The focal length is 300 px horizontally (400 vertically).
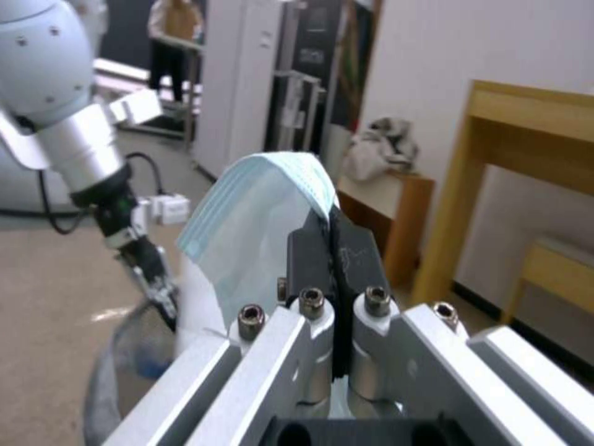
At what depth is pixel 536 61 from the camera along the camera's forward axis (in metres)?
1.412

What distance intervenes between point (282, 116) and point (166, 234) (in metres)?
1.413

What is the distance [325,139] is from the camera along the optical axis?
9.198 ft

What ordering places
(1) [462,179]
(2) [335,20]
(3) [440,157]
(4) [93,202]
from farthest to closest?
(2) [335,20], (3) [440,157], (1) [462,179], (4) [93,202]

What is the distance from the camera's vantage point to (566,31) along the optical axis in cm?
133.2

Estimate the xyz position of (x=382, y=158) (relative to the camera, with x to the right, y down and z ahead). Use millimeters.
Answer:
(402, -227, 1427)

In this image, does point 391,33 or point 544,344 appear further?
point 391,33

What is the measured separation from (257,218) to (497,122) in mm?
1390

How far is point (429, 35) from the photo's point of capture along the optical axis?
179.1cm

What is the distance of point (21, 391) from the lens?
2.192 ft

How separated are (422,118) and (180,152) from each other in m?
2.107

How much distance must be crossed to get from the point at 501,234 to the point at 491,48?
72.7 cm

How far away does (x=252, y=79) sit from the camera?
6.813 ft

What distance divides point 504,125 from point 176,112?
3.022 meters

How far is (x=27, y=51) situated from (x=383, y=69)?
2.054m

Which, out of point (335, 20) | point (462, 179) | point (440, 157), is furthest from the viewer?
point (335, 20)

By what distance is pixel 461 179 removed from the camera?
4.483 feet

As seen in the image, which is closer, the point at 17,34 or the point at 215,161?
the point at 17,34

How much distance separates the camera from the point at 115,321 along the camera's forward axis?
91.5 cm

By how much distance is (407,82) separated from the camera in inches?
75.01

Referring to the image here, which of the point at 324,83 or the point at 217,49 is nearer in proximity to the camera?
the point at 217,49

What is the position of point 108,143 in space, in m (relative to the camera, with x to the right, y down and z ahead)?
(-0.219, -0.069, 0.348)

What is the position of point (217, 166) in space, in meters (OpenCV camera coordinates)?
(-0.586, -0.306, 2.202)
